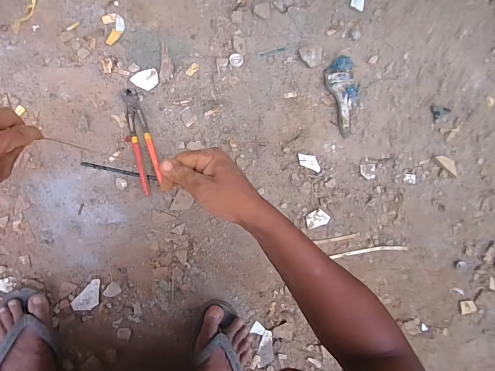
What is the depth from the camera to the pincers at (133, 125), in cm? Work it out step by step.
Edge pixels: (123, 91), (150, 193)
Real span across the view ~ 21.6 cm
Span in pixels = sqrt((150 - 123)**2 + (193 - 91)**2) = 106 px
Focal length ~ 330 px
Distance from the camera = focal length * real span / span in pixels = 330 * 21.6 / 106 = 67.2 cm
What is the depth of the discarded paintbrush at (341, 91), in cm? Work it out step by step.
Edge pixels: (335, 58), (349, 134)
Real span across the view ~ 17.3 cm
Span in pixels = sqrt((349 - 335)**2 + (134 - 58)**2) = 77 px
Distance from the camera = focal length * real span / span in pixels = 330 * 17.3 / 77 = 74.1 cm
